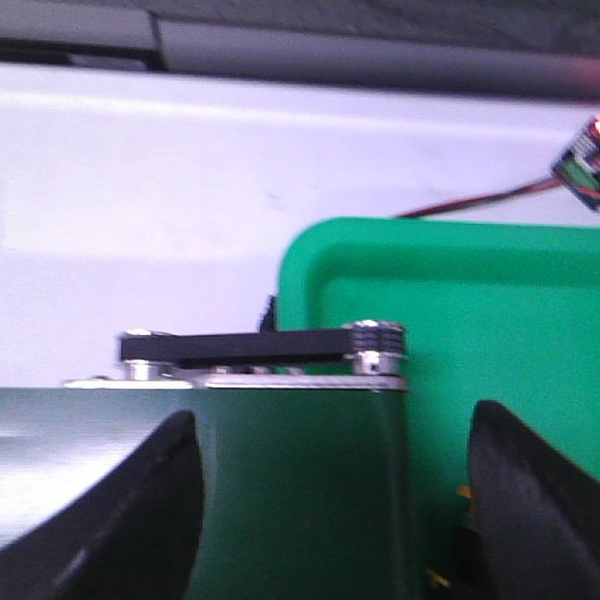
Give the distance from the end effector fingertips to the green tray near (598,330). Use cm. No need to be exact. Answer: 26
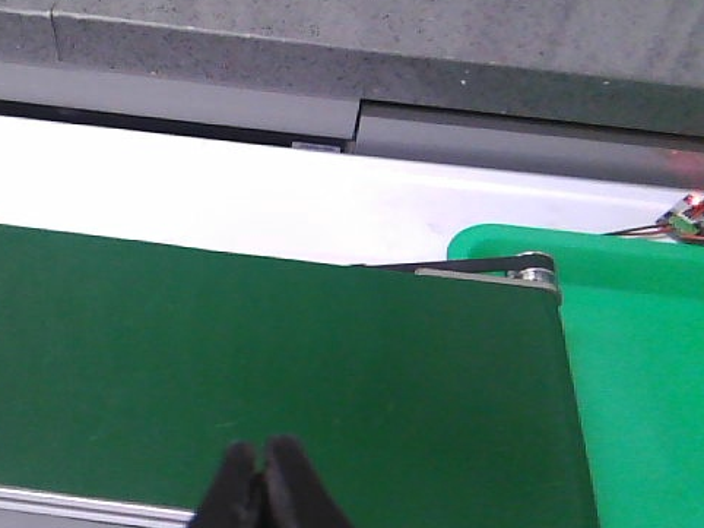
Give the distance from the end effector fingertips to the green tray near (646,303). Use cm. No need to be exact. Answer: 44
